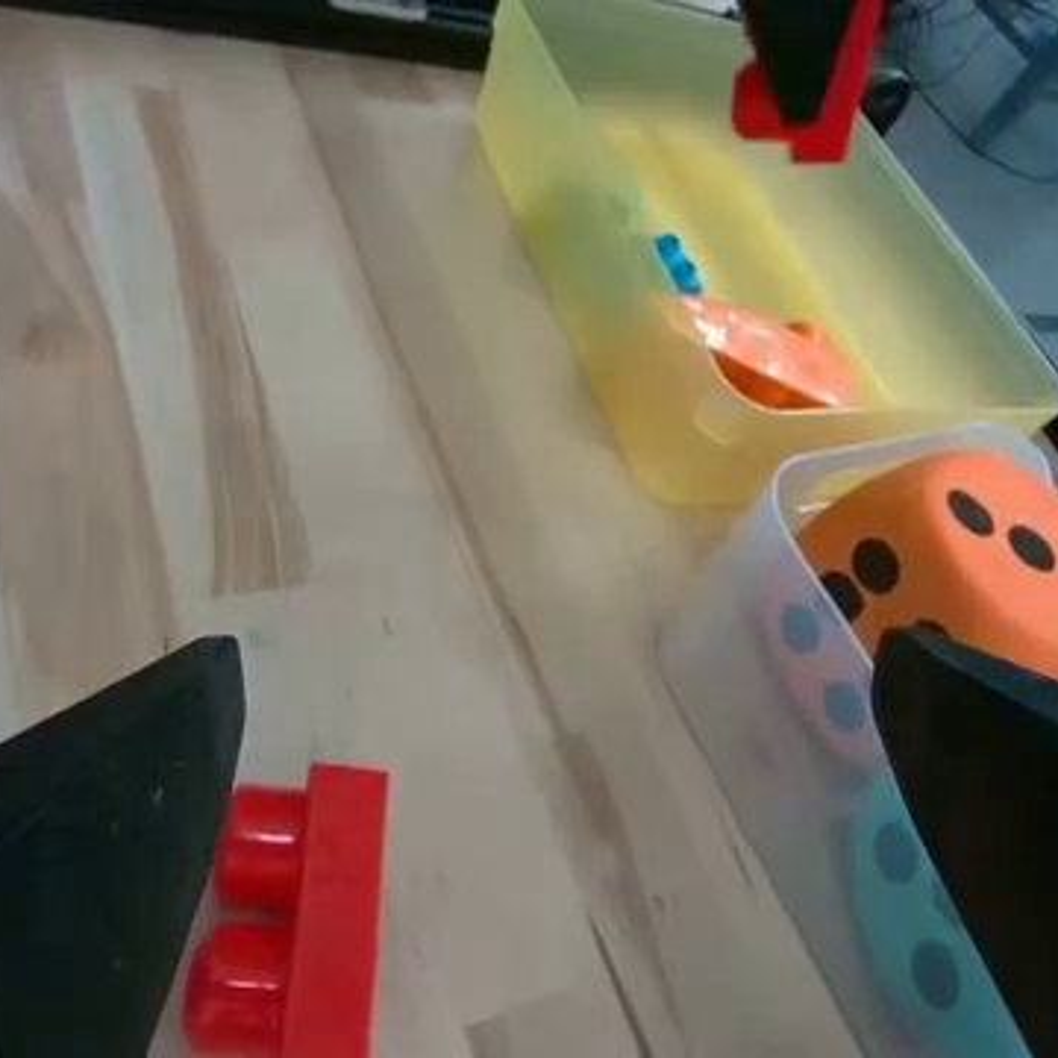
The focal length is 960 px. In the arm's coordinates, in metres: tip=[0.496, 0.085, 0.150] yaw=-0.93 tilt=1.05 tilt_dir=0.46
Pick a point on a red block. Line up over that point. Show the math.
Red block: pixel (292, 900)
Spot straight below the gripper: (368, 953)
Offset right in the picture: about -0.016 m
Offset up in the picture: about 0.012 m
Picture right, in the arm's axes = (cos(yaw), sin(yaw)) = (cos(-0.93), sin(-0.93)) = (0.598, -0.802)
Picture up, in the arm's axes = (-sin(yaw), cos(yaw)) = (0.802, 0.598)
Move = offset right * picture right + offset up * picture up = -0.016 * (0.598, -0.802) + 0.012 * (0.802, 0.598) = (0.000, 0.020) m
Goal = tip + move = (0.496, 0.085) + (0.000, 0.020) = (0.496, 0.105) m
Distance to move = sqrt(0.000^2 + 0.020^2) = 0.02000 m
Lined up already (within 0.02 m)? 0.02000 >= 0.02, so no
